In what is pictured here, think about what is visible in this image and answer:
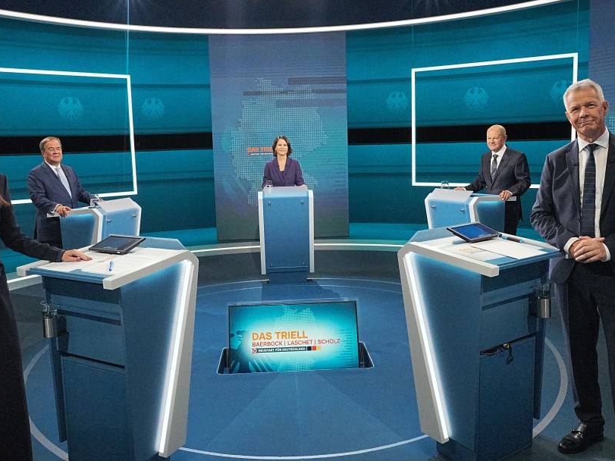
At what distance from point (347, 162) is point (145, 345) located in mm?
6680

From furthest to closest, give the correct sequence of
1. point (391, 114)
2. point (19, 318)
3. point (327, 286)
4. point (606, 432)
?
1. point (391, 114)
2. point (327, 286)
3. point (19, 318)
4. point (606, 432)

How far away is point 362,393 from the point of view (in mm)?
3229

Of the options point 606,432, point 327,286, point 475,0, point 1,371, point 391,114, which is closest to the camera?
point 1,371

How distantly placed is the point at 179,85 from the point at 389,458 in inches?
292

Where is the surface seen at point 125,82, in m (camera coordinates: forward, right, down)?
(8.10, -2.92, -2.38)

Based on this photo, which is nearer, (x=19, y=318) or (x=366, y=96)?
(x=19, y=318)

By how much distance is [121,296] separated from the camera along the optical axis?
209 cm

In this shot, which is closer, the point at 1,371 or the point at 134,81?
the point at 1,371

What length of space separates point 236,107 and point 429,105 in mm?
3177

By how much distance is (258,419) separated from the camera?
9.64ft

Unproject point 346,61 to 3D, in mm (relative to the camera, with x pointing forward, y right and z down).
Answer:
(8289, 623, -2763)

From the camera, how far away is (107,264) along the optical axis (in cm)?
222

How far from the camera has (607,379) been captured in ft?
10.9

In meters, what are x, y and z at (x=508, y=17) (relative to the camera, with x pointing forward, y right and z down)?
(7.70, 3.02, -3.22)

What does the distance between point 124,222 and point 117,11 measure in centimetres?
409

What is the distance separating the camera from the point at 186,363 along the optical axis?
8.22 ft

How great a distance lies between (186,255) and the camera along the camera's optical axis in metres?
2.46

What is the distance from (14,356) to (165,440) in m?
0.77

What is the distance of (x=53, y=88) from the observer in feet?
24.9

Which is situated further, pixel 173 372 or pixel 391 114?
pixel 391 114

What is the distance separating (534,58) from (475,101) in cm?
104

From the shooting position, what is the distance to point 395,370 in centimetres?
355
